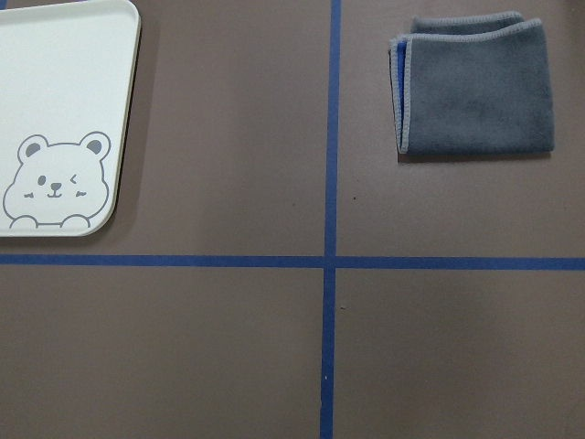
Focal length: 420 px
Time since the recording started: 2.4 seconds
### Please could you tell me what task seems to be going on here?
The task isn't clear from the photo, though it may involve handling the folded cloth or the tray.

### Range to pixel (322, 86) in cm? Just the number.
40.4

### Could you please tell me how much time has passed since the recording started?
2.4 seconds

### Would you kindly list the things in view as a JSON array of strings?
["white tray with a bear drawing", "folded grey cloth", "blue lines", "brown surface"]

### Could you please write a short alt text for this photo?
A white tray with a winking bear drawing and a folded grey cloth lie on a brown surface marked with blue lines.

